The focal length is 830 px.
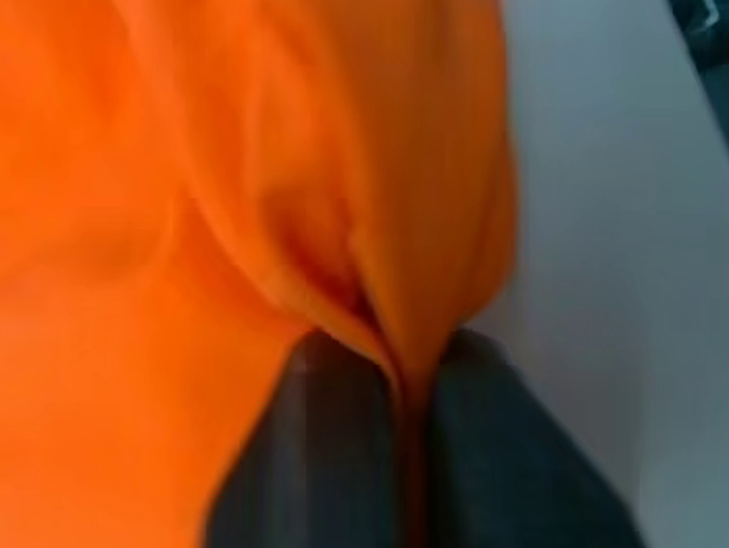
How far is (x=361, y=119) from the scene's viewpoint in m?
0.075

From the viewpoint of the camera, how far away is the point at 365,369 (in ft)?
0.235

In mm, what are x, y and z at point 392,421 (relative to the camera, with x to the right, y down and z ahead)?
(2, 13, 71)

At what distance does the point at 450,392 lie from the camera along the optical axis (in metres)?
0.070

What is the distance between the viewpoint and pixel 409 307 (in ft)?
0.246

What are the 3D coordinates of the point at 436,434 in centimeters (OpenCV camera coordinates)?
(0.6, 1.4, 7.1)

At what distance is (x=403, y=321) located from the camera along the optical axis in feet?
0.245

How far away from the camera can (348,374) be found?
7.1 cm

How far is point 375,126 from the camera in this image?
7.6 cm

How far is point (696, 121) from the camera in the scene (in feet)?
0.544

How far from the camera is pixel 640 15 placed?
173 millimetres

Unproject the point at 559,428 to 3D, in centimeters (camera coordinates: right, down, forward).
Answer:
(1.6, 1.3, 7.1)
